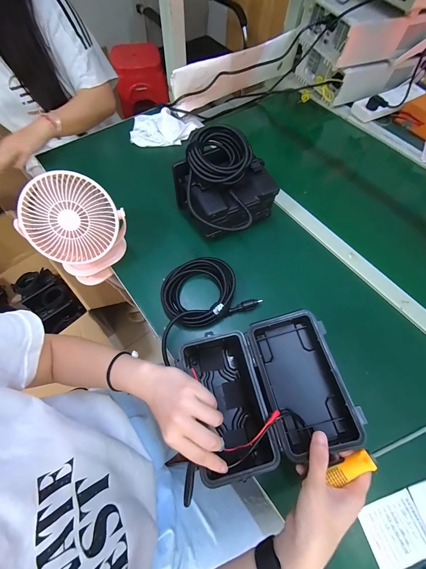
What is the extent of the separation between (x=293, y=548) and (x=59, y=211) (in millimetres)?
542

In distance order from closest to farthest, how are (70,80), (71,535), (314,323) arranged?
(71,535) → (314,323) → (70,80)

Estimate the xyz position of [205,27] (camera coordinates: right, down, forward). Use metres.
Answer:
(-0.048, -1.673, 1.567)

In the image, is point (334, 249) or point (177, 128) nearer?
point (334, 249)

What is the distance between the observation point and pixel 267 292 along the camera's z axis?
0.550m

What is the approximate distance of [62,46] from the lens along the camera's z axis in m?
0.635

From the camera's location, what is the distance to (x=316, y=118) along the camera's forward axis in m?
0.825

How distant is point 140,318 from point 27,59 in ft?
3.054

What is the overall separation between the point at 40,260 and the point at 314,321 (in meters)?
1.452

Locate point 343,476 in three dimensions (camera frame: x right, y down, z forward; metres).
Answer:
(0.153, 0.224, 0.282)

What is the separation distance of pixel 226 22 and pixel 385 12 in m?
1.597

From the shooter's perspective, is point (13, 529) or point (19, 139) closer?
point (13, 529)

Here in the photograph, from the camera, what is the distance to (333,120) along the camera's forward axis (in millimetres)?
796

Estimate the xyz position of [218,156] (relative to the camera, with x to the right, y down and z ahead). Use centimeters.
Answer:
(1.1, -26.3, 49.5)

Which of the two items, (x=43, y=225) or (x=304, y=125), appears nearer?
(x=43, y=225)

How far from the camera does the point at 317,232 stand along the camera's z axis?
0.520m

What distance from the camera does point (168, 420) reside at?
0.285 metres

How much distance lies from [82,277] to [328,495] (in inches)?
20.63

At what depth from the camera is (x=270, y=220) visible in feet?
1.734

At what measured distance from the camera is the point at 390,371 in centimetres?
45.6

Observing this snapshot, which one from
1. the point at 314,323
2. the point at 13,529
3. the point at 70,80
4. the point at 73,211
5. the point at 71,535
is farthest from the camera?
the point at 70,80

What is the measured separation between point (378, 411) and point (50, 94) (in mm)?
1215

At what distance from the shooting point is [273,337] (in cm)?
37.9
